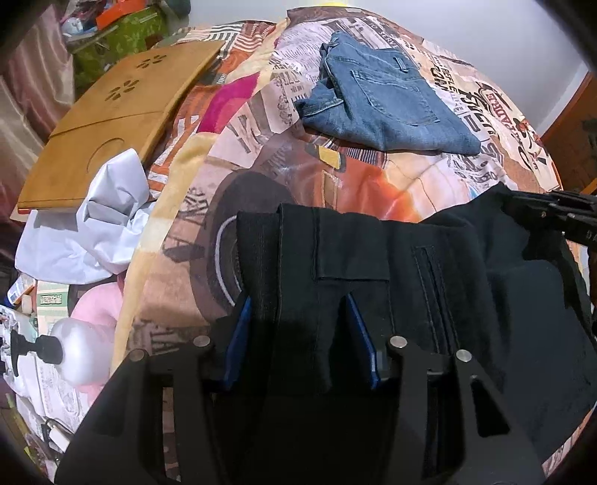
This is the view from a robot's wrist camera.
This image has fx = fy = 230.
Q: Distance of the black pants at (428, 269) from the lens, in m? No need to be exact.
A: 0.11 m.
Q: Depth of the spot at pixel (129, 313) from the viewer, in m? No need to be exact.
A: 0.09 m.
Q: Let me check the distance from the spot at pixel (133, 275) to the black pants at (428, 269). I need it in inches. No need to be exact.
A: 6 in.
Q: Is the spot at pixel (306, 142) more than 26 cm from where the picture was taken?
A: No.
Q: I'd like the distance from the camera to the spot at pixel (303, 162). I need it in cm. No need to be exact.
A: 18 cm.
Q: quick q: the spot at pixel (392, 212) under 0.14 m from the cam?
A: No.
